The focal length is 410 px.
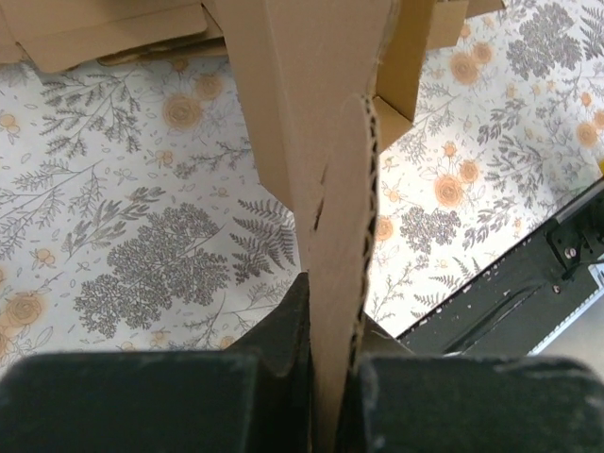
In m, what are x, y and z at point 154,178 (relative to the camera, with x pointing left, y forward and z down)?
(0.149, 0.422, -0.048)

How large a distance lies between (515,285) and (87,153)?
0.52 meters

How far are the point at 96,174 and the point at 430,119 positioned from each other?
0.39 m

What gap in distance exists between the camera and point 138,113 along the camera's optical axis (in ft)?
1.40

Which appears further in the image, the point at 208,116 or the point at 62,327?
the point at 208,116

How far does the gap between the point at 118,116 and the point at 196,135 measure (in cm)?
7.7

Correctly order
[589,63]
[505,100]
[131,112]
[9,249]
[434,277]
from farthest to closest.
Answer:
[589,63] > [505,100] > [434,277] > [131,112] > [9,249]

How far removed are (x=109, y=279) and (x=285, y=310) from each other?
35.1cm

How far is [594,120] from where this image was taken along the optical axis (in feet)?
1.89

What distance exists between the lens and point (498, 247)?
509 mm

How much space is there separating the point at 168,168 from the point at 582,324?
22.18 inches

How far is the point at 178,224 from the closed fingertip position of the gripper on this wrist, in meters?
0.30

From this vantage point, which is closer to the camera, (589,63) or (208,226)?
(208,226)

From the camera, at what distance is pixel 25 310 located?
383mm

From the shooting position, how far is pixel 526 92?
550 millimetres

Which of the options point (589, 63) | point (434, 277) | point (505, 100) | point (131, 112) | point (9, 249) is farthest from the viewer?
point (589, 63)

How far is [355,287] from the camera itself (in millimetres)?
66

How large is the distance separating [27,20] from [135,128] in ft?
0.44

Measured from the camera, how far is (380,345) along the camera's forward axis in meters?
0.08

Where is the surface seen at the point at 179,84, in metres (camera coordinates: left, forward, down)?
(0.129, 0.440, -0.151)

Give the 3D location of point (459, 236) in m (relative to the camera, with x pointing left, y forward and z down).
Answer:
(-0.198, 0.497, 0.012)

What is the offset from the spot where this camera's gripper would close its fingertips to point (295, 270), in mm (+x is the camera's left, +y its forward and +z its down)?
(14, 294, 27)

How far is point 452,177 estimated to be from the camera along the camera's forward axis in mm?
505

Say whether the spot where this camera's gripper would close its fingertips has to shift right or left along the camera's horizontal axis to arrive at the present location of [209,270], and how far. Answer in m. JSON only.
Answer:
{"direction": "left", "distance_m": 0.103}

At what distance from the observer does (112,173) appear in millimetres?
414

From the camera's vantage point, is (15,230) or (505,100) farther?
(505,100)

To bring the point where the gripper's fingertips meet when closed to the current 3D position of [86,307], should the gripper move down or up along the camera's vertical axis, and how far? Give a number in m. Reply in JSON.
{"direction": "down", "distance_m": 0.056}
